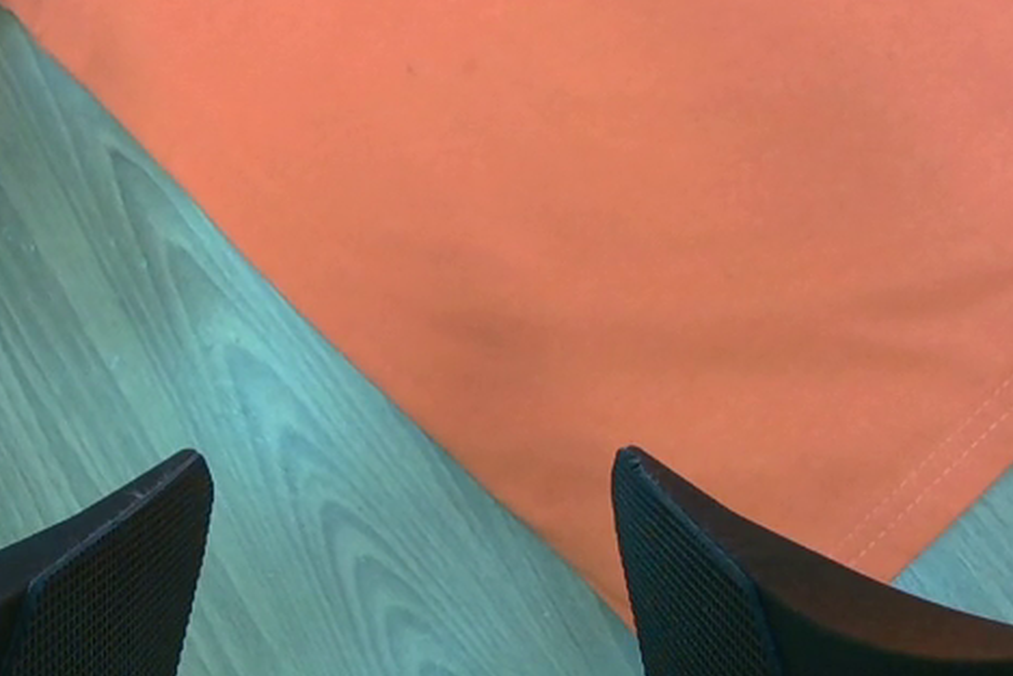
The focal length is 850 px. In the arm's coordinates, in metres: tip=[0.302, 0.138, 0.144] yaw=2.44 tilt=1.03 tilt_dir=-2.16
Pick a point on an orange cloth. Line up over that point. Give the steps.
Orange cloth: at (705, 152)
Going straight down, the gripper lands at: (491, 474)
Offset right in the picture ~ 0.072 m
Offset up in the picture ~ 0.101 m
Picture right, in the arm's axes = (cos(yaw), sin(yaw)) = (cos(2.44), sin(2.44)) = (-0.764, 0.645)
Picture up, in the arm's axes = (-sin(yaw), cos(yaw)) = (-0.645, -0.764)
Move = offset right * picture right + offset up * picture up = 0.072 * (-0.764, 0.645) + 0.101 * (-0.645, -0.764) = (-0.120, -0.031) m
Goal = tip + move = (0.302, 0.138) + (-0.120, -0.031) = (0.182, 0.107) m
Length of the move = sqrt((-0.120)**2 + (-0.031)**2) = 0.124 m
Lined up before moving (within 0.02 m)? 0.124 >= 0.02, so no
